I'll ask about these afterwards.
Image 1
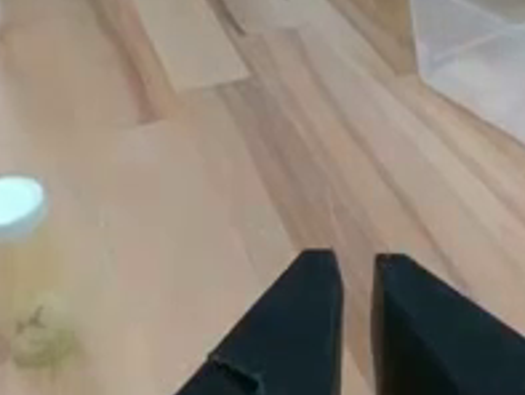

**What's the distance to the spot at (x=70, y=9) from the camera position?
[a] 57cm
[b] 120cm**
a

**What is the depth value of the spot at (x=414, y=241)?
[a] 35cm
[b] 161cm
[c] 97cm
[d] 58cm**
a

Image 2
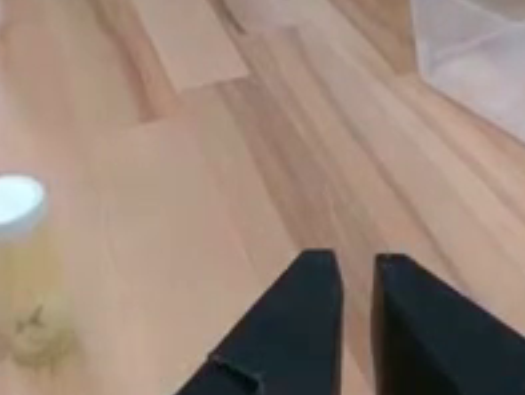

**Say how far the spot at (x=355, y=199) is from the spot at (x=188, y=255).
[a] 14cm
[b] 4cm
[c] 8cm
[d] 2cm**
c

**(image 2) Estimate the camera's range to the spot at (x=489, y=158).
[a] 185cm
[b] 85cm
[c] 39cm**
c

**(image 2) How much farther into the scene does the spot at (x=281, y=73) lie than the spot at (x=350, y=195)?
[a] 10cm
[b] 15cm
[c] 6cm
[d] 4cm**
a

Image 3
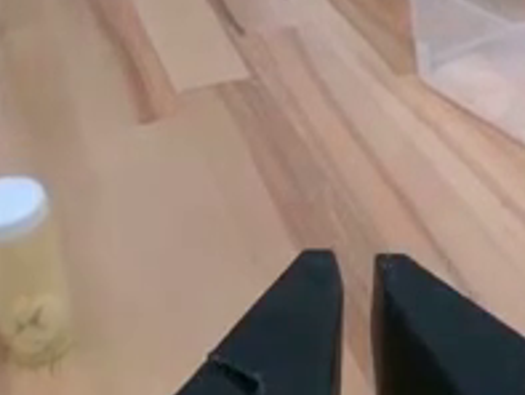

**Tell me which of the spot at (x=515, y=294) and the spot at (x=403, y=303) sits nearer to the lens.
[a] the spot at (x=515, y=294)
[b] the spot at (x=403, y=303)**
b

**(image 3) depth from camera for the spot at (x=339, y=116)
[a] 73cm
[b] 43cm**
b

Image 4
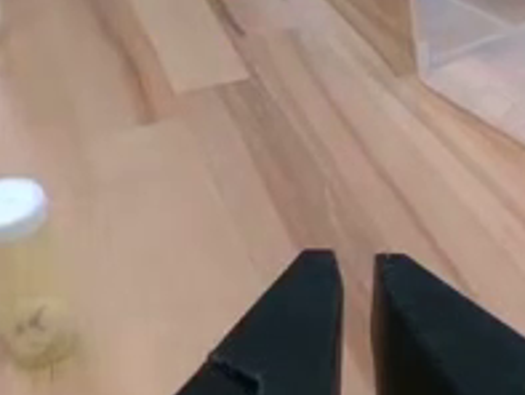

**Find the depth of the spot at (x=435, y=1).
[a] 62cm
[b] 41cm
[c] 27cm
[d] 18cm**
b

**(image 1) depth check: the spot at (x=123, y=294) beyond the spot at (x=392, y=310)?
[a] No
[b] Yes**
b

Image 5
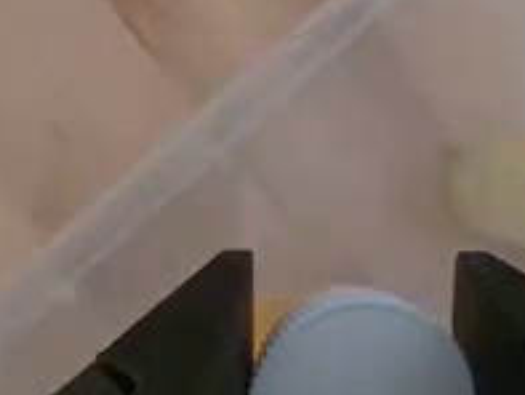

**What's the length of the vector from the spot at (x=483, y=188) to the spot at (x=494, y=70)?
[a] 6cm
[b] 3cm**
b

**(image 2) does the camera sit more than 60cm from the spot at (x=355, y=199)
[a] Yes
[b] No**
b

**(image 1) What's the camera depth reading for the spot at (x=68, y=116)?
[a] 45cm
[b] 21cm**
a

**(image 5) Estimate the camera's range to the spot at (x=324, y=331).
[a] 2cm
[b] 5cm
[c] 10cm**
c

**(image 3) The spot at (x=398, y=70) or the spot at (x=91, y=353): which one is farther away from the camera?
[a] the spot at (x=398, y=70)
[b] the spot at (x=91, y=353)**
a

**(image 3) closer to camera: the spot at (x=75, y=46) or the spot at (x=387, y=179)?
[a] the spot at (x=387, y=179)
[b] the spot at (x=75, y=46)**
a

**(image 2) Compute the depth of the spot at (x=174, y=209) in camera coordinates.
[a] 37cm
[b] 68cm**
a

